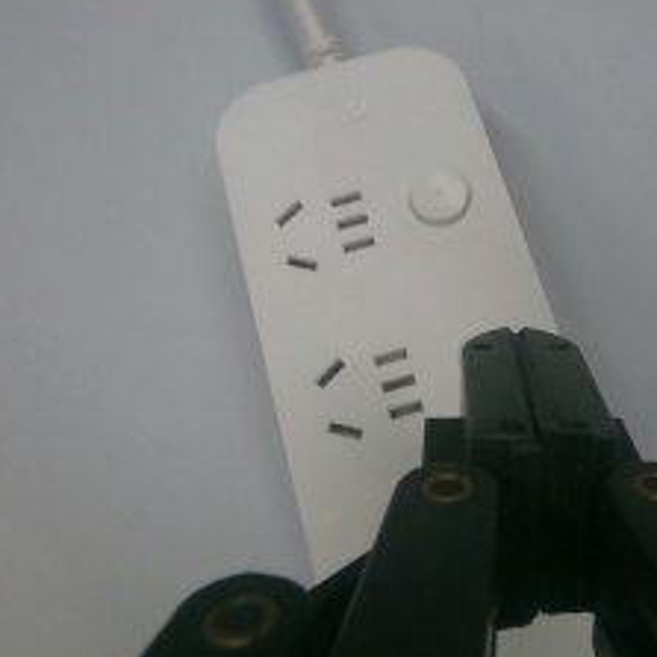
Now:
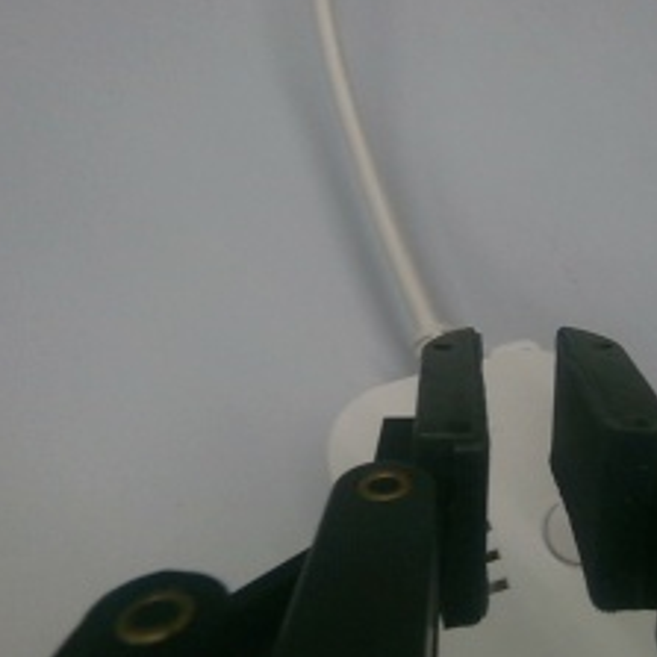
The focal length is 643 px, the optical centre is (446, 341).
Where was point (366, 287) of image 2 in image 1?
[276, 29]
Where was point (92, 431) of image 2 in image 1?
[28, 167]
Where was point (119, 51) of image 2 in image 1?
out of view
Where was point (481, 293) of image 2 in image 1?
[386, 29]
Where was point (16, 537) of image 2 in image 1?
out of view
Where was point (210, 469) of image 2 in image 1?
[134, 194]
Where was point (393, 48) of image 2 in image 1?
out of view
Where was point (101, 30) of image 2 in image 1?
out of view
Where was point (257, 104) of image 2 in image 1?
out of view
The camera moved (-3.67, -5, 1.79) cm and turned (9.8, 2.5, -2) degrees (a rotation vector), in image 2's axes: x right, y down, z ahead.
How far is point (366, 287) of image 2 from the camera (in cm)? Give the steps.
In image 1: (276, 29)
Lens distortion: small
Corrected for the turn = (276, 29) rotated by (-9.8, -2.5, 2) degrees = (266, 147)
Shift in y = 147 - 287 = -140 px
Pixels from centre = 147 - 341 = -194 px
Depth = (focal length * move down - pixels from centre * move ahead) / shift = (643 * (-5) - (-194) * 1.79) / (-140) = (-3215 - (-347.26)) / (-140) = -2867.74 / (-140) = 20.5 cm
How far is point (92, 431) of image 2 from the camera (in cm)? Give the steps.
In image 1: (28, 167)
Lens distortion: small
Corrected for the turn = (28, 167) rotated by (-9.8, -2.5, 2) degrees = (6, 263)
Shift in y = 263 - 431 = -168 px
Pixels from centre = 263 - 341 = -78 px
Depth = (focal length * move down - pixels from centre * move ahead) / shift = (643 * (-5) - (-78) * 1.79) / (-168) = (-3215 - (-139.62)) / (-168) = -3075.38 / (-168) = 18.3 cm
